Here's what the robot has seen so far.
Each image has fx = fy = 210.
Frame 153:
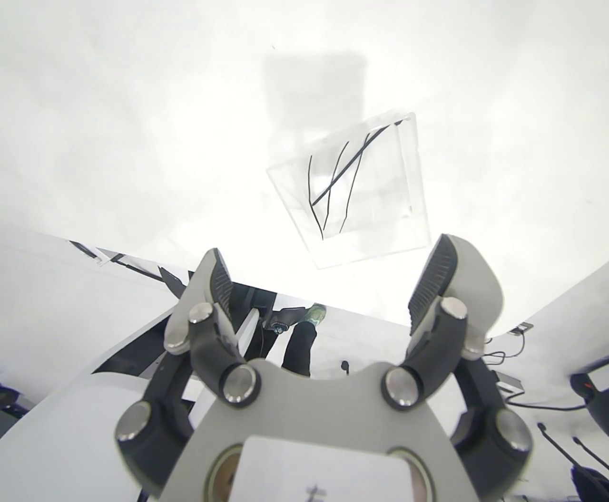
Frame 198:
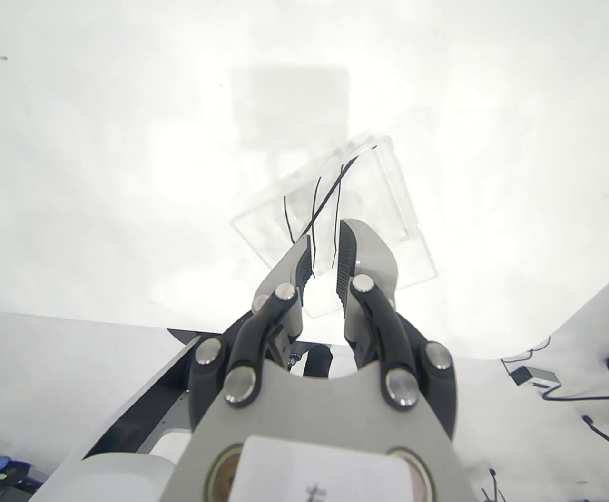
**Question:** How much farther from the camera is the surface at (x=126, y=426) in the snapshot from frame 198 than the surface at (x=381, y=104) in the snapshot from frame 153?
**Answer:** 22.5 cm

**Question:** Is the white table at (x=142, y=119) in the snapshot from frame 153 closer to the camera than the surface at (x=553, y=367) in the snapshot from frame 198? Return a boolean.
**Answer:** true

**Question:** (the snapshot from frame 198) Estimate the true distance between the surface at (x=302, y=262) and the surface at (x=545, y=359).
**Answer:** 205.4 cm

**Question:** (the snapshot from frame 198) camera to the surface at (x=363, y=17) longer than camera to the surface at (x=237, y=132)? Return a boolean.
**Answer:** false

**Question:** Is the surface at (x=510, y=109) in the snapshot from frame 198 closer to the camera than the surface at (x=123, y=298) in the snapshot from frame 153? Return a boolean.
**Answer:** true

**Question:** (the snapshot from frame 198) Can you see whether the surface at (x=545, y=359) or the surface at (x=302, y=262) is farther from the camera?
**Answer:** the surface at (x=545, y=359)

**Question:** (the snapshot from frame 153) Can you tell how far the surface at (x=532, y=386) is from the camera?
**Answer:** 155.8 cm

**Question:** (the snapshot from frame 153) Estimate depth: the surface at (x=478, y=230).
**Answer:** 19.5 cm

